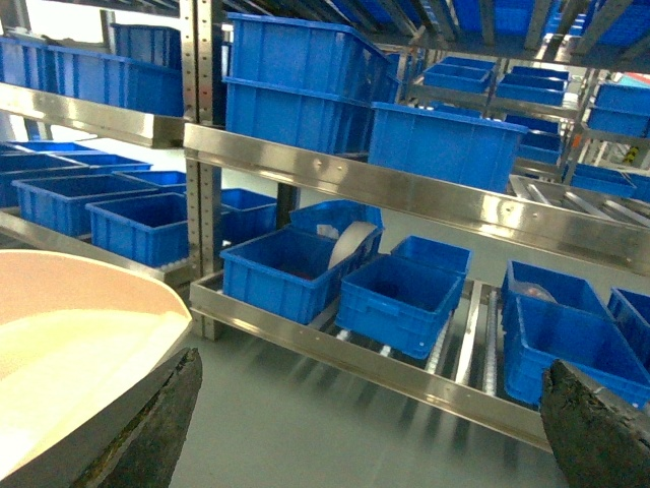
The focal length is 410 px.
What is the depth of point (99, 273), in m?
0.309
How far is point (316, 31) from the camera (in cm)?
100.2
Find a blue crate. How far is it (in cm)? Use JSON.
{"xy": [470, 151], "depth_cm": 93.0}
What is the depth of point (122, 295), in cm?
31.3
